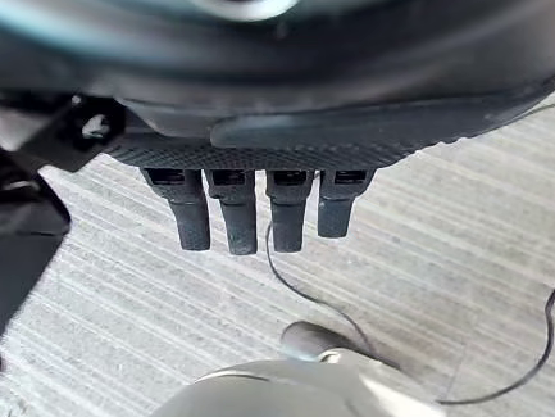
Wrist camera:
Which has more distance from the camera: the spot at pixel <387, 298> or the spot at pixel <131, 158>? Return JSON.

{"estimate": "spot at pixel <387, 298>"}

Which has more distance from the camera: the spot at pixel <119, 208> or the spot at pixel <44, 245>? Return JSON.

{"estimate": "spot at pixel <119, 208>"}

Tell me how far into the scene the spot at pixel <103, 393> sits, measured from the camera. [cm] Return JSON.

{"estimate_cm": 60.0}

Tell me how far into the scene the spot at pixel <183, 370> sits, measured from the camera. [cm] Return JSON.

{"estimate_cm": 58.6}

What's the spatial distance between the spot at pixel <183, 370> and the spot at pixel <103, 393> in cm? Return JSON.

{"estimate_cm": 13.7}

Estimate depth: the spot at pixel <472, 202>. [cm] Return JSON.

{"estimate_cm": 56.0}

